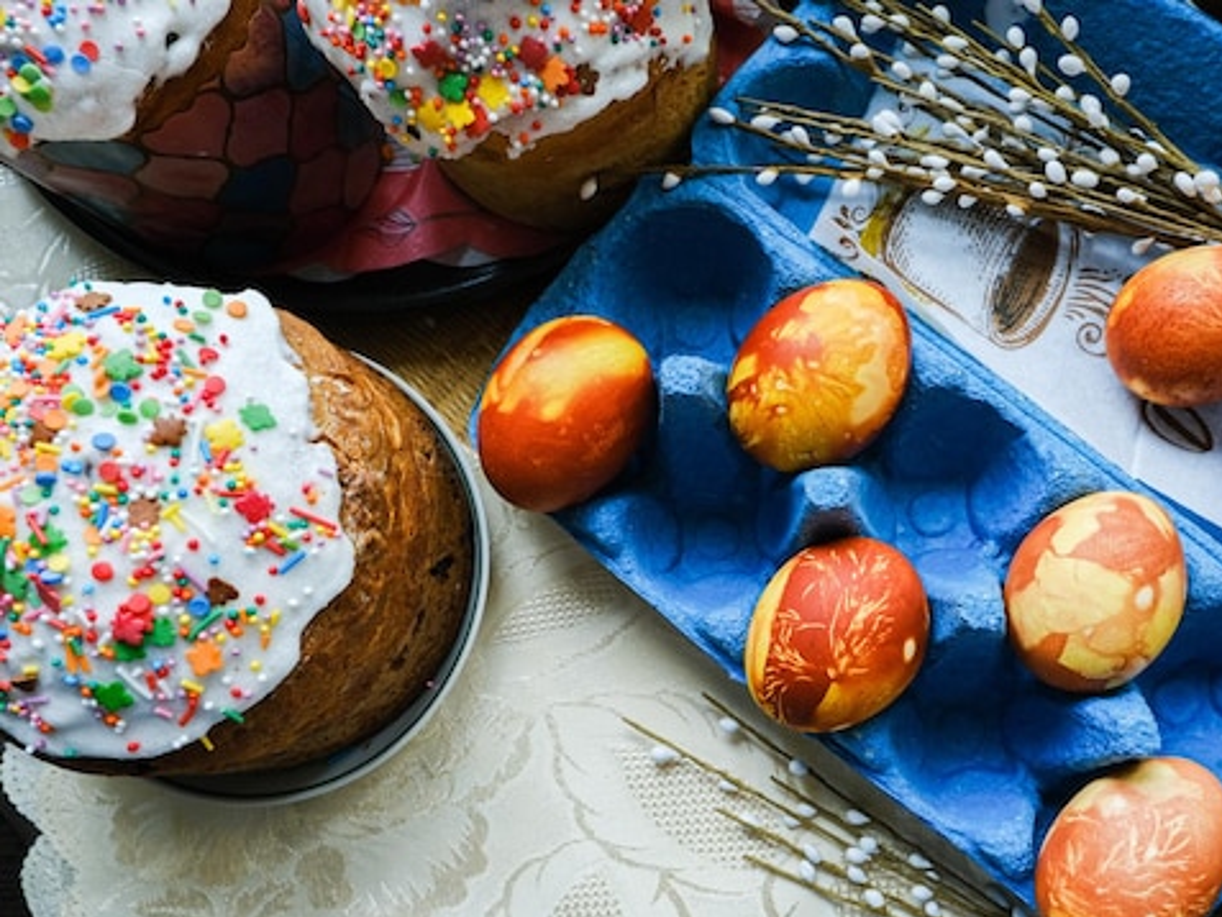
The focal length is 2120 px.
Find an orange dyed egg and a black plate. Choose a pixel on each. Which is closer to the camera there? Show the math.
Orange dyed egg: pixel (1136, 861), depth ≈ 53.1 cm
Black plate: pixel (329, 293), depth ≈ 59.3 cm
Compare the depths: 53.1 < 59.3
Answer: orange dyed egg
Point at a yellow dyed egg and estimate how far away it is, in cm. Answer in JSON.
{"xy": [1095, 590], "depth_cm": 53.5}
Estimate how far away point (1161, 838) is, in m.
0.53
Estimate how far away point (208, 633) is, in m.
0.50
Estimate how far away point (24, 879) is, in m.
0.60
